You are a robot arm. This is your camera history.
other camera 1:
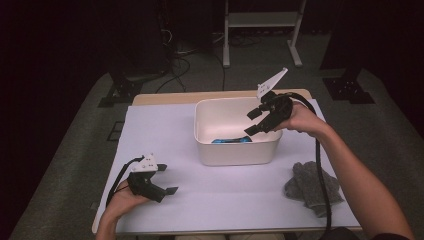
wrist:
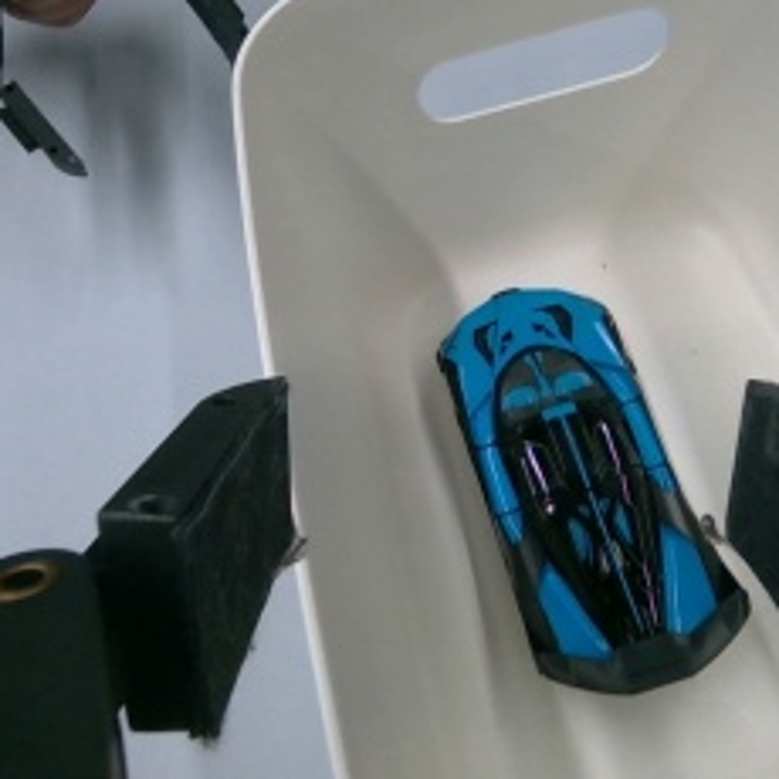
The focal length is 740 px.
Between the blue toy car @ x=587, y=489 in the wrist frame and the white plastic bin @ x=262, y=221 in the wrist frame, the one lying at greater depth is the blue toy car.
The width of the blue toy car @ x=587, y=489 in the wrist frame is six centimetres.
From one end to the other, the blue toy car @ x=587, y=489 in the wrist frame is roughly fifteen centimetres.
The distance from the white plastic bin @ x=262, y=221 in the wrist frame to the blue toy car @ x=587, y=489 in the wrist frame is fourteen centimetres.
